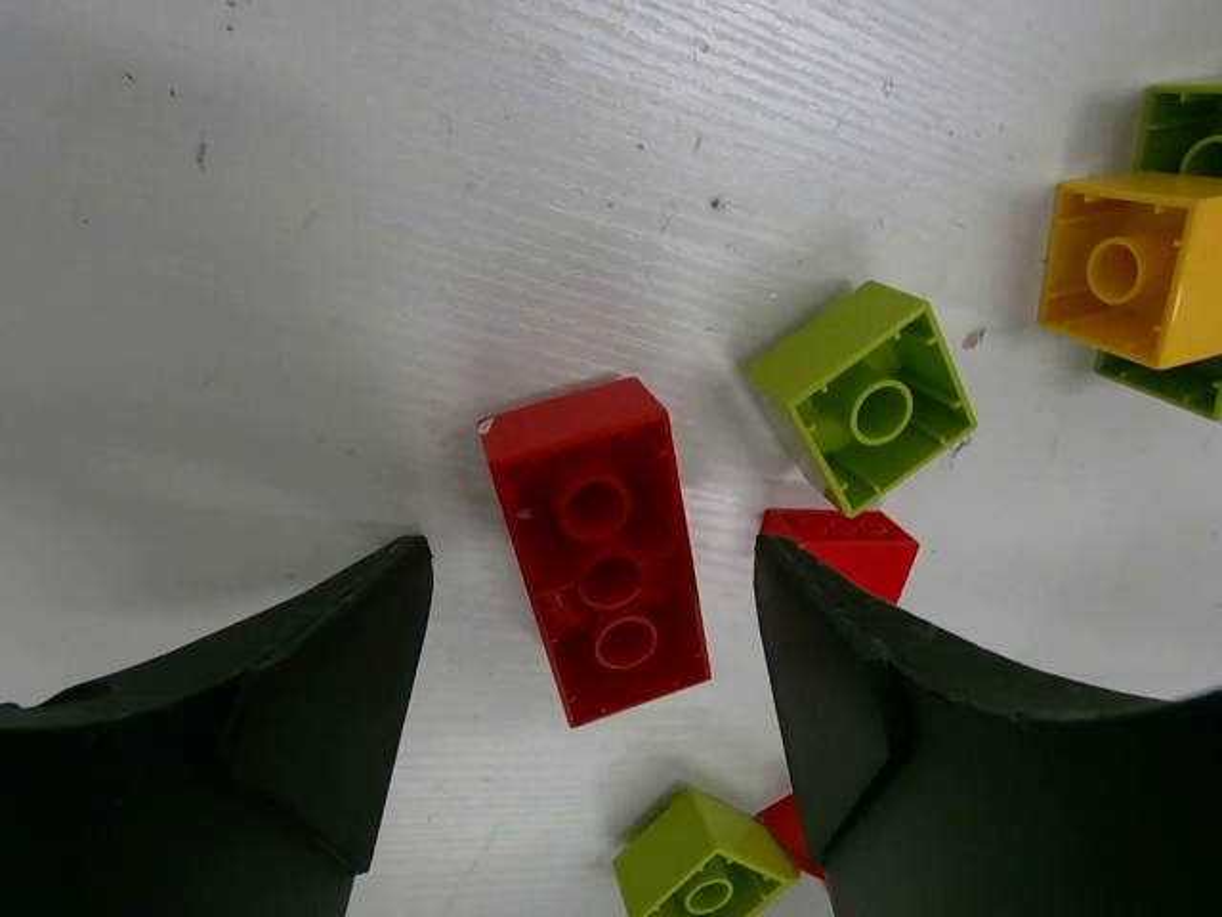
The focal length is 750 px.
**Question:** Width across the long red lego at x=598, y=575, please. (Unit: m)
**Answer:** 0.031 metres.

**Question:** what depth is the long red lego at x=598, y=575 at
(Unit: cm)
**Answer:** 14.3 centimetres.

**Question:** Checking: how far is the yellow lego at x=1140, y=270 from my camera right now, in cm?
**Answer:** 14.2 centimetres.

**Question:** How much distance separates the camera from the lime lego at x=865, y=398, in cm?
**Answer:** 14.6 centimetres.

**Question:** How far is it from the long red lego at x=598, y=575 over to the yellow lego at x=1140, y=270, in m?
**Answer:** 0.119 metres.

